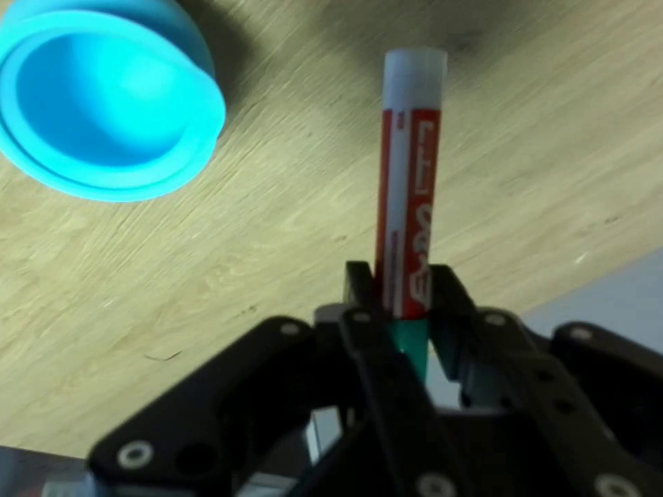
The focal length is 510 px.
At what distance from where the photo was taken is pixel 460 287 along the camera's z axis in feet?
0.49

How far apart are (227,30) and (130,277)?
21.4 cm

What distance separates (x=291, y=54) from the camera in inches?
11.17

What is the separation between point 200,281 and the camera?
0.41 metres

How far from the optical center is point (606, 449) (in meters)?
0.08

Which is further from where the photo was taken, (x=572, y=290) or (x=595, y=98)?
(x=572, y=290)

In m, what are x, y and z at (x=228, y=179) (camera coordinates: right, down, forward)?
(-0.070, -0.047, 0.340)

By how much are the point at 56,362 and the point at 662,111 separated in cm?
52.4

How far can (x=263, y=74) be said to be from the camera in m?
0.29

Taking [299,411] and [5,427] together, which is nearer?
[299,411]

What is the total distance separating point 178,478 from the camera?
0.266 ft

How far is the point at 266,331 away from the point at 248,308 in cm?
34.0

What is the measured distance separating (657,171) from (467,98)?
0.19 m

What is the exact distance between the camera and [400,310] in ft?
0.49

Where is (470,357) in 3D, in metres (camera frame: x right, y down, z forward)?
(0.034, 0.027, 0.126)

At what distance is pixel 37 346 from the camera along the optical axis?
0.43 metres

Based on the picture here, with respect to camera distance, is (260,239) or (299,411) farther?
(260,239)
